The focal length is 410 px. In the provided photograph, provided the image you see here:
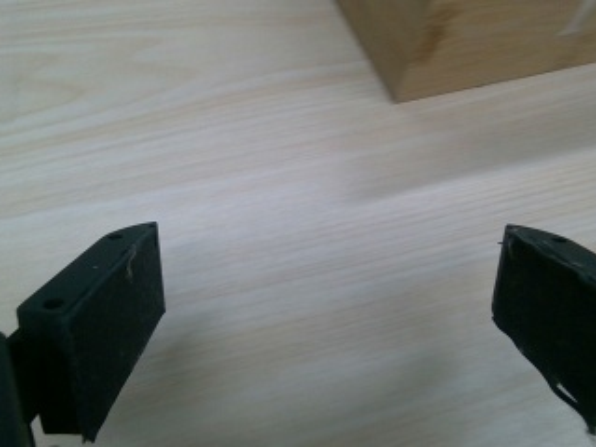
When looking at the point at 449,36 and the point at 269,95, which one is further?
the point at 269,95

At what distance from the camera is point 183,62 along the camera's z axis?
15.6 centimetres

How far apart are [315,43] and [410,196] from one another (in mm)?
78

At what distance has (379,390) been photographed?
104 mm

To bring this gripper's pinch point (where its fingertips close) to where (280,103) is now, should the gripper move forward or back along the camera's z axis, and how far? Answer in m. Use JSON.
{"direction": "forward", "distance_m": 0.035}

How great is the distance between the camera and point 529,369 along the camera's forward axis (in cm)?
10.9

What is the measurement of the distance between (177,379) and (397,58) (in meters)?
0.12

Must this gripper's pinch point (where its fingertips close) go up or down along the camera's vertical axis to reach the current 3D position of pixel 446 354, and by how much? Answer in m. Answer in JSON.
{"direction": "down", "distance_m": 0.028}

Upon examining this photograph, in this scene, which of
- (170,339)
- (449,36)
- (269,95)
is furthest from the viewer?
(269,95)

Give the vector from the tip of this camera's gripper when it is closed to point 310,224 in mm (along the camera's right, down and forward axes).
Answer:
(-4, -7, 12)

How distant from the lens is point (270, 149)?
13.8cm

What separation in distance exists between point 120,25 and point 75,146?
0.06 m

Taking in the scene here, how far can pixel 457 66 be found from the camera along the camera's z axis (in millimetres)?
144

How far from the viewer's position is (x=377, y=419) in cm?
10.0

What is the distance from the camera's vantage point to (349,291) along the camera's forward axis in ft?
0.38

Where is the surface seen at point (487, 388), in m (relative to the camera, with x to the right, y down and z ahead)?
(0.049, 0.043, 0.106)

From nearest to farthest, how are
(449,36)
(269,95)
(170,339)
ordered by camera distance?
(170,339) < (449,36) < (269,95)

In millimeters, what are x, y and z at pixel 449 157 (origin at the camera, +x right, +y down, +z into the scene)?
(53, -23, 142)

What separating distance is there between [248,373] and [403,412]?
0.04 meters

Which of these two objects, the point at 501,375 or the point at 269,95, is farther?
the point at 269,95

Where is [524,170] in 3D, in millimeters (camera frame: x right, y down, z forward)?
(79, -18, 141)

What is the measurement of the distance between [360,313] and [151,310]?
0.182 feet

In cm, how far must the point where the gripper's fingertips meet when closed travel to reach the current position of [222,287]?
3.1

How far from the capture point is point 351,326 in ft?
0.36

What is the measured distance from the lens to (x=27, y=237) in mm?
117

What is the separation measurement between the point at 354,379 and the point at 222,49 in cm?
13.1

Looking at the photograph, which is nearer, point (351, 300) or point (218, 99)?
point (351, 300)
